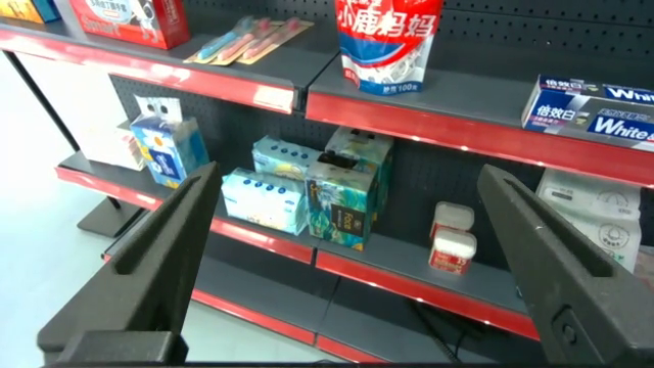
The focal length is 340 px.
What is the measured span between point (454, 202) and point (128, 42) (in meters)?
0.78

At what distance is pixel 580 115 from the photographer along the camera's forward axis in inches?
15.32

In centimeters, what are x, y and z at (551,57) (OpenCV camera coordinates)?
(39.3, -22.5, 58.3)

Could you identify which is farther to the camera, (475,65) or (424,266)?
(424,266)

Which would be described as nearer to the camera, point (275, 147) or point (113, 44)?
point (113, 44)

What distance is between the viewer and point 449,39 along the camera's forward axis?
643mm

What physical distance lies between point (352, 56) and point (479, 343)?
0.89 m

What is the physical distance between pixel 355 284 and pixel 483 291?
465mm

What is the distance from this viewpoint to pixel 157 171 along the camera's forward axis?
865 mm

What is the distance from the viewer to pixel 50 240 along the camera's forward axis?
1364mm

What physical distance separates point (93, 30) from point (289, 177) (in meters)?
0.50

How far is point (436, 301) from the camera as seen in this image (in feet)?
2.28

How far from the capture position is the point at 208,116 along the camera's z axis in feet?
3.23

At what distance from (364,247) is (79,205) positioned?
4.579ft

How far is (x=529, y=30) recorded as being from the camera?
591mm

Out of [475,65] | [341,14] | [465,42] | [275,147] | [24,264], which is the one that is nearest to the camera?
[341,14]

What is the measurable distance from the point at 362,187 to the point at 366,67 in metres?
0.24

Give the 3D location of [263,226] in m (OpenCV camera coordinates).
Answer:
(-0.148, 0.093, 0.800)

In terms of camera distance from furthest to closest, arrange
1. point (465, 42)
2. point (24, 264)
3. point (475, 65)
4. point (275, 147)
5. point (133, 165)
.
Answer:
1. point (24, 264)
2. point (133, 165)
3. point (275, 147)
4. point (465, 42)
5. point (475, 65)

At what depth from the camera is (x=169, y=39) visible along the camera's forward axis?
60.9 centimetres

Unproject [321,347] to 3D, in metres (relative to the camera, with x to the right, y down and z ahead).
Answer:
(-0.012, 0.475, 0.997)

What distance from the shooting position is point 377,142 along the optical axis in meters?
0.73
